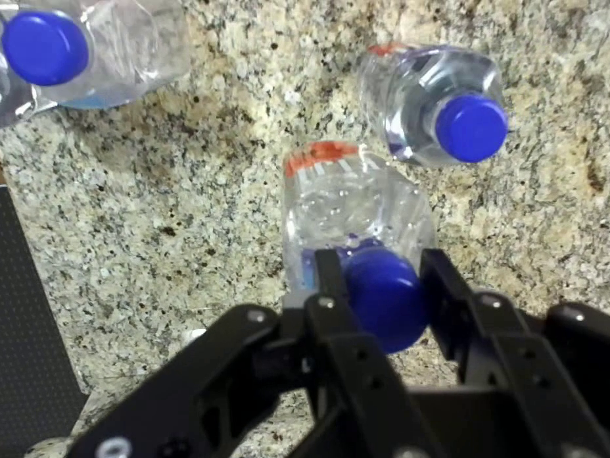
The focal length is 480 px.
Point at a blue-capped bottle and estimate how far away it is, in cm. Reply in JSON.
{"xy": [429, 86], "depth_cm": 24.5}
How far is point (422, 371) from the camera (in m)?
0.47
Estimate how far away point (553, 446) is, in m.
0.07
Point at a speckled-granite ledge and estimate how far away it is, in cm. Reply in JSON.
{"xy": [575, 221], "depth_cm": 43.9}
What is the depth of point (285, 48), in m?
0.37
